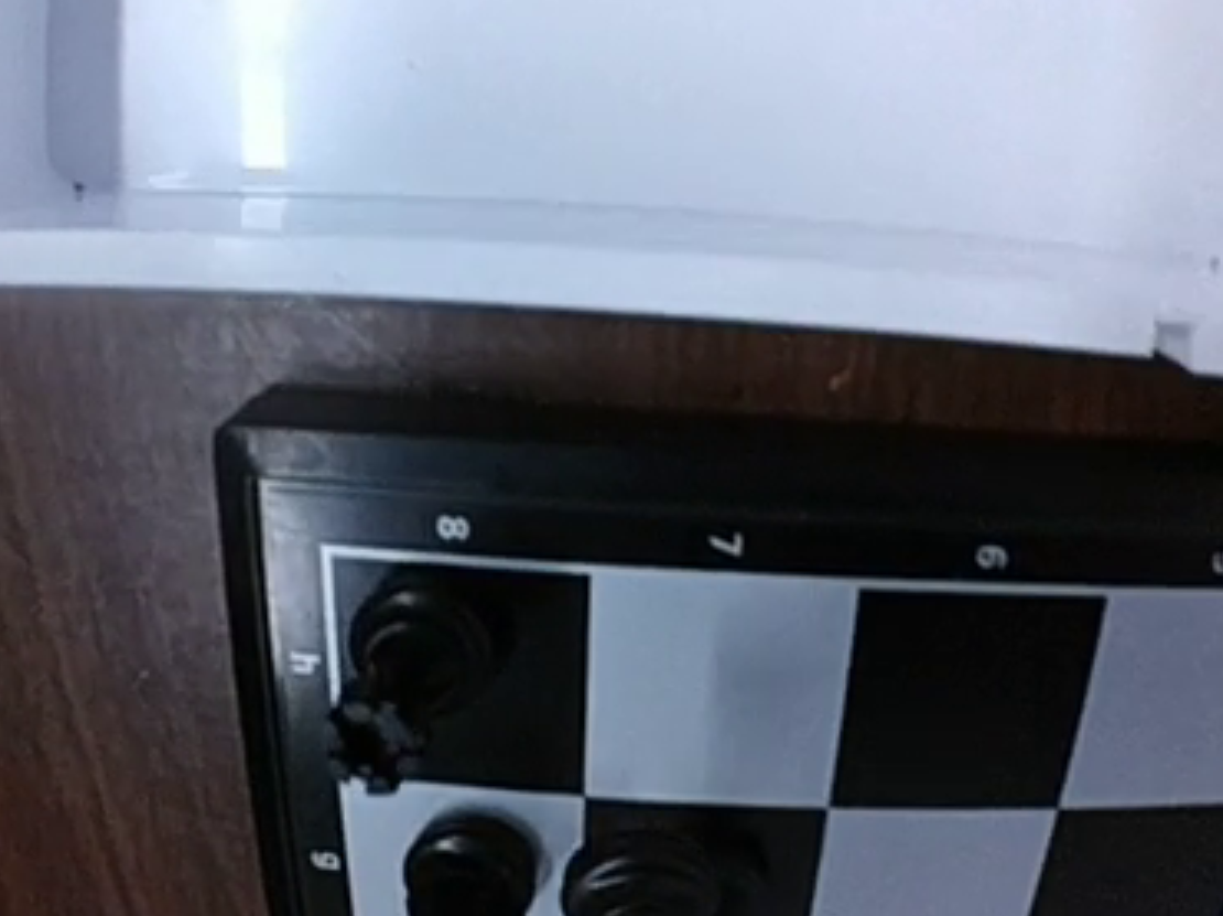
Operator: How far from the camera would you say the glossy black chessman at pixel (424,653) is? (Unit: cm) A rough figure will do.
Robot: It's 12 cm away.
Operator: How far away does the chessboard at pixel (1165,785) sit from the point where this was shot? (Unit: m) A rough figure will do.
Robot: 0.13 m, roughly.
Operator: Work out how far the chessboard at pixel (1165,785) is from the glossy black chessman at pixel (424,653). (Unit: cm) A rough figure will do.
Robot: Looks like 10 cm.
